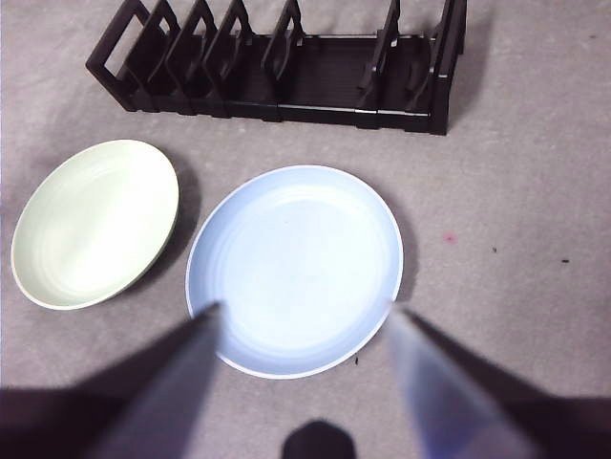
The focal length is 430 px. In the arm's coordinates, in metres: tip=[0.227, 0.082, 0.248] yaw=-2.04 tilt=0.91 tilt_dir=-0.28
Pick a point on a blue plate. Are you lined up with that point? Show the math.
Blue plate: pixel (297, 269)
Going straight down, the gripper lands at: (380, 408)
Error right in the image ≈ -0.068 m
Error up in the image ≈ 0.121 m
Image right, in the arm's axes = (cos(yaw), sin(yaw)) = (cos(-2.04), sin(-2.04)) = (-0.452, -0.892)
Image up, in the arm's axes = (-sin(yaw), cos(yaw)) = (0.892, -0.452)
Move = error right × image right + error up × image up = -0.068 × (-0.452, -0.892) + 0.121 × (0.892, -0.452) = (0.139, 0.006) m
New position = tip + move = (0.227, 0.082) + (0.139, 0.006) = (0.366, 0.088) m
Distance to move = √(0.139² + 0.006²) = 0.139 m
Lined up (within 0.02 m)? 0.139 ≥ 0.02, so no
